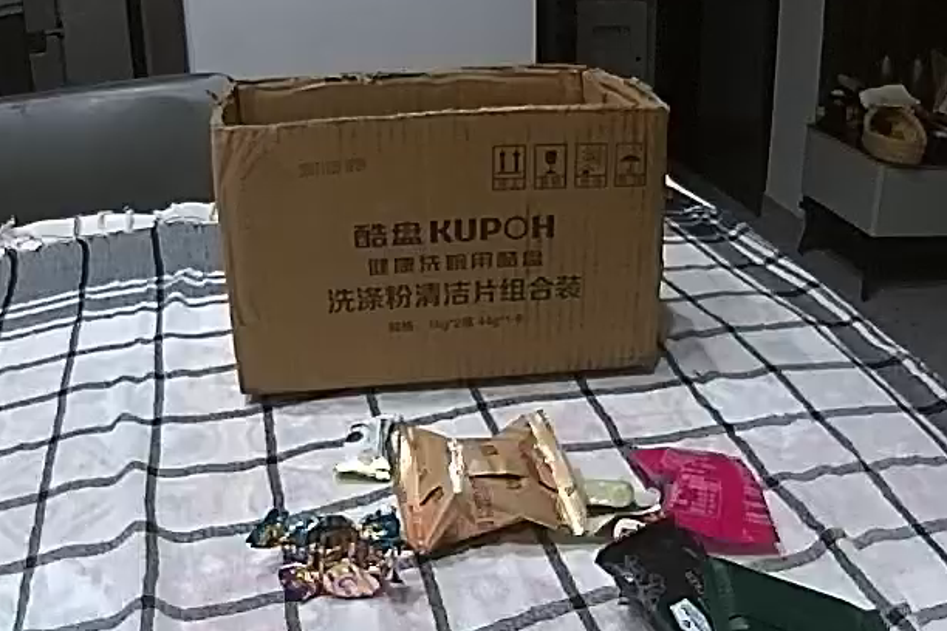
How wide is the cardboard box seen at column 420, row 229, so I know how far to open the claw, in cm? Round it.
That'd be about 23 centimeters.

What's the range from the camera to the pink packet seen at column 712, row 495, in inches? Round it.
That's 15 inches.

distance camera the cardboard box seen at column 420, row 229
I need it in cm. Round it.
Somewhere near 48 centimeters.

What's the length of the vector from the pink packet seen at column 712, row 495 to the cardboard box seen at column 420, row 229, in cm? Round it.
Looks like 20 centimeters.

